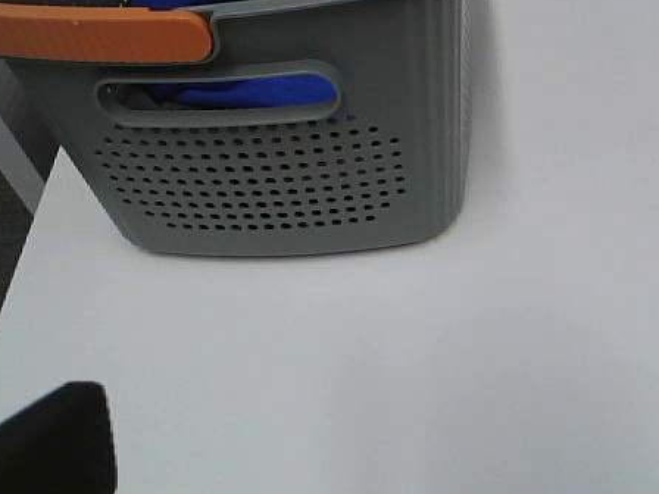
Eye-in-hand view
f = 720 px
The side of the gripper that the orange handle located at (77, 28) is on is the left.
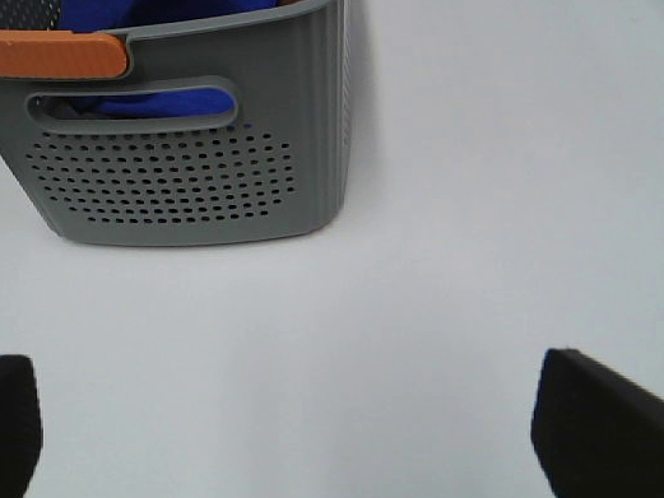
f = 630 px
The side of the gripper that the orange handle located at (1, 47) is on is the left.
